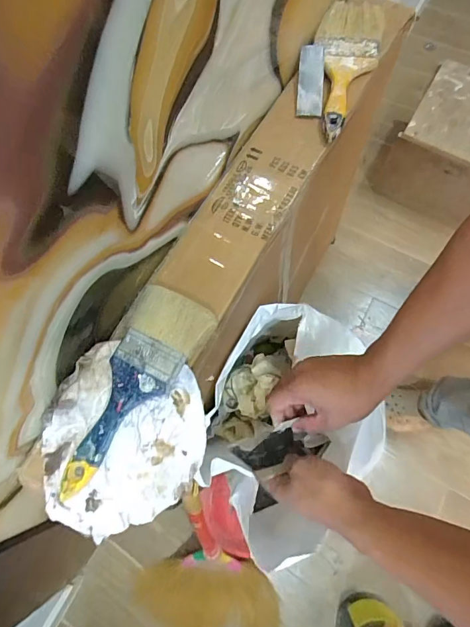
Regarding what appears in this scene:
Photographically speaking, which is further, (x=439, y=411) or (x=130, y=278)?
(x=439, y=411)

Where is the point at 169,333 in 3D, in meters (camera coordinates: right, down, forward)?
(-0.072, 0.018, 0.441)

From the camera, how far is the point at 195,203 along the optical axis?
0.488 m

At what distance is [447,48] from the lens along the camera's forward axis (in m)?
1.467

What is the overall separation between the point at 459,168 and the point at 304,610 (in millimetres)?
1283

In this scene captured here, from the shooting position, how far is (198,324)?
44.1 centimetres

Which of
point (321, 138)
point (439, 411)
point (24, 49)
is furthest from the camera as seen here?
point (439, 411)

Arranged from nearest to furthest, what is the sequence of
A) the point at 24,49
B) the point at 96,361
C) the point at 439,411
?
the point at 24,49, the point at 96,361, the point at 439,411

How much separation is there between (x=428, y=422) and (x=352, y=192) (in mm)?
818

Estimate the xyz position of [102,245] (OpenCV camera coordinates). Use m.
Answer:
(-0.127, -0.067, 0.373)

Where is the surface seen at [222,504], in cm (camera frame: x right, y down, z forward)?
(-3.8, 53.2, 123.3)

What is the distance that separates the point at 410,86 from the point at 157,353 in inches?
59.87

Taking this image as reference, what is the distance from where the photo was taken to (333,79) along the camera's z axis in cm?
51.6

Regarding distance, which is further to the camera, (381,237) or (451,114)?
(381,237)

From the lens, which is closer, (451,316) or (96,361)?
(451,316)

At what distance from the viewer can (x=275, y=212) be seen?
492 mm

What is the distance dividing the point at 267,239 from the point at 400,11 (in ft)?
1.483

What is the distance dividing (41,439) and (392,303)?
112.2 cm

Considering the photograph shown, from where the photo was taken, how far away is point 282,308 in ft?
2.078

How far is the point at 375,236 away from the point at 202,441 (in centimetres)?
114.2

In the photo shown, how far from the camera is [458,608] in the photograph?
345 millimetres

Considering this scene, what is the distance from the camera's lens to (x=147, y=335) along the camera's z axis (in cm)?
44.4

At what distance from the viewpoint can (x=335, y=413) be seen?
0.472 m
